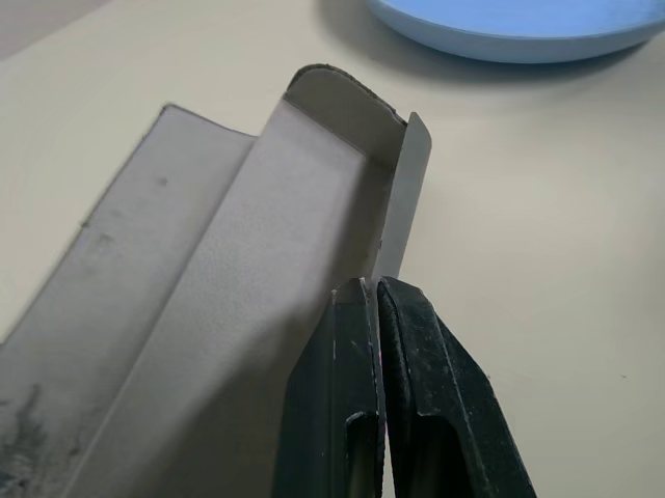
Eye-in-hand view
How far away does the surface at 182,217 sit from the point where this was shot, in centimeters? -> 13
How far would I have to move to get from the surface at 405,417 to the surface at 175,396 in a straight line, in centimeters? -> 6
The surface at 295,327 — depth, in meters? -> 0.11
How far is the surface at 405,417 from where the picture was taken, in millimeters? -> 61
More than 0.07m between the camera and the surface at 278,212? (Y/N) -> Y.
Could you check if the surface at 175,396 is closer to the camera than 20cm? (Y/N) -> Y.
